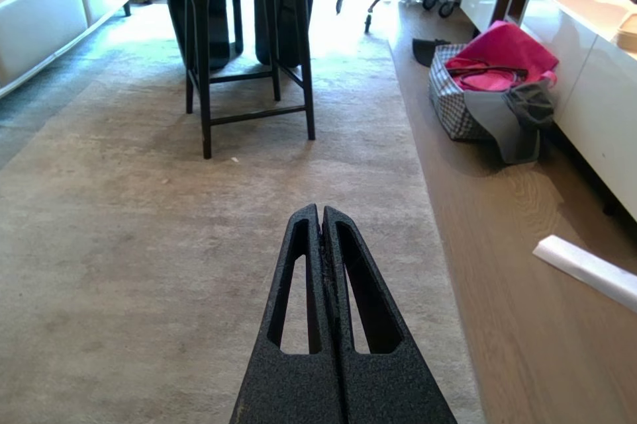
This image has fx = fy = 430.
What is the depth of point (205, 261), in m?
1.121
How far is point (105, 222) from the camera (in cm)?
123.5
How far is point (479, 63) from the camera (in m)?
1.734
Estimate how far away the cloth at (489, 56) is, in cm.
154.4
